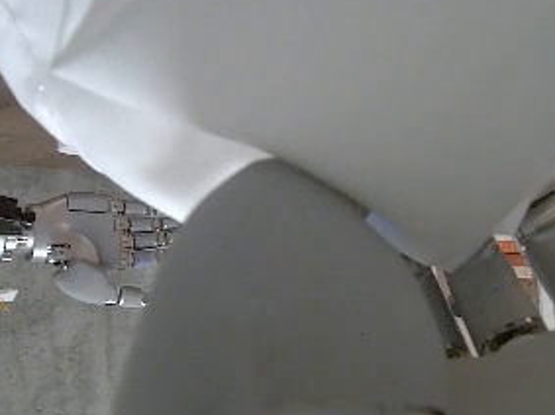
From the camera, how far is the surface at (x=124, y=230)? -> It's 62.2 cm away.
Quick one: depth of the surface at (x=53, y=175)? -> Maybe 101.9 cm.
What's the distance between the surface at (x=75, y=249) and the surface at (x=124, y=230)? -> About 6.6 cm.
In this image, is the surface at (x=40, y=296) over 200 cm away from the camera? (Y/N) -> N
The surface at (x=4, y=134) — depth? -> It's 73.4 cm away.
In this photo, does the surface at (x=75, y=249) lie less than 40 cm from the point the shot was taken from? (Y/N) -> N
